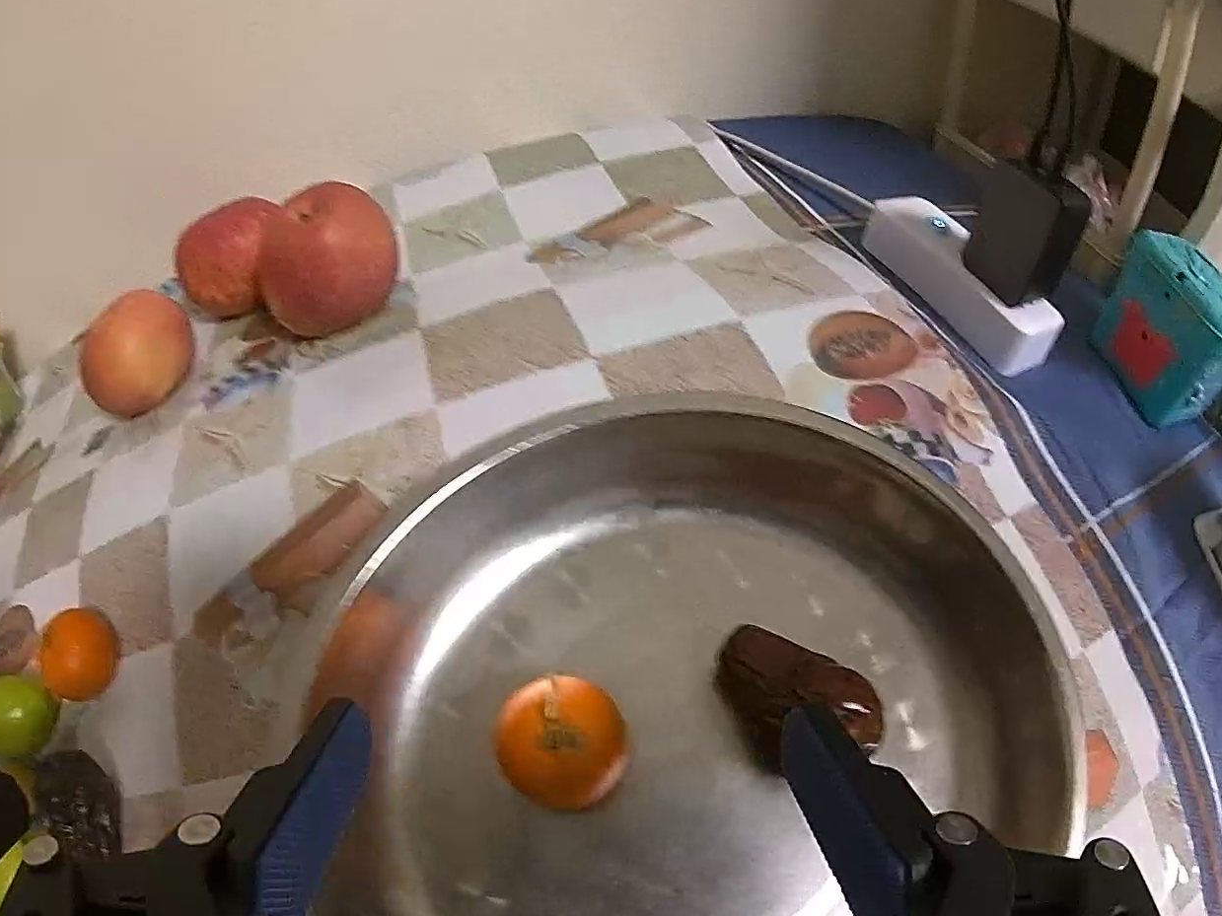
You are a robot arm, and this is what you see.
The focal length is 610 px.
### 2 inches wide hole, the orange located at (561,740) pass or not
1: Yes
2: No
1

